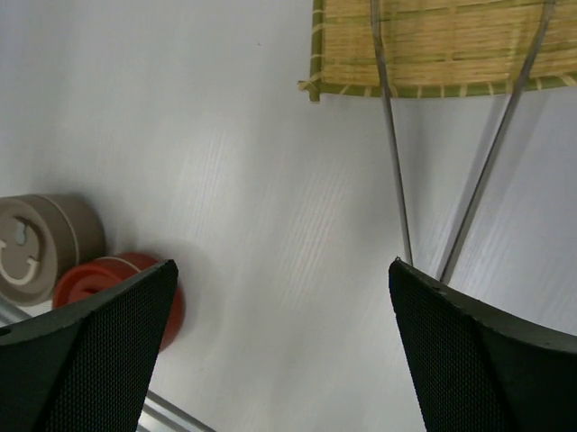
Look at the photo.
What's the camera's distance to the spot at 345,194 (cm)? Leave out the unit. 30.5
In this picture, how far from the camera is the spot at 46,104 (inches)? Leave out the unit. 15.8
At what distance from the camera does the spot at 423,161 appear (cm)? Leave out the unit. 28.2
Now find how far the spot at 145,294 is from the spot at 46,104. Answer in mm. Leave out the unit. 397
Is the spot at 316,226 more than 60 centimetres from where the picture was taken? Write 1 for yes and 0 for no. 0
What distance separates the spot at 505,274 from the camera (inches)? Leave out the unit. 10.7
